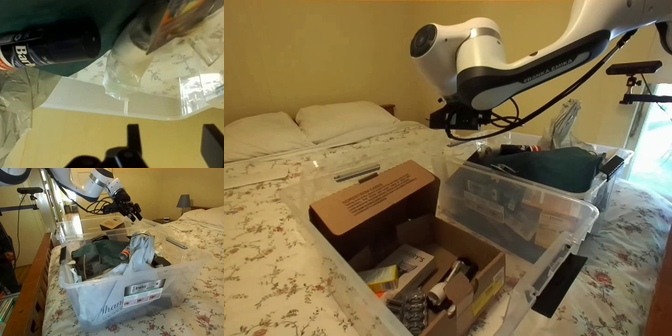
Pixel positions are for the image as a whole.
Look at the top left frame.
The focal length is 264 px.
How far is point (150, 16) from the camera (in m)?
0.240
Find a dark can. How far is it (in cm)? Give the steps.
Pixel: (41, 45)
Opposite edges: (37, 25), (42, 65)
Size in pixels = sqrt((42 - 37)^2 + (65 - 25)^2) = 40 px
True size: about 3.7 cm
Distance = focal length * true size / size in pixels = 264 * 3.7 / 40 = 24.4 cm
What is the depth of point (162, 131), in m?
1.116
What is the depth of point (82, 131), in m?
1.034
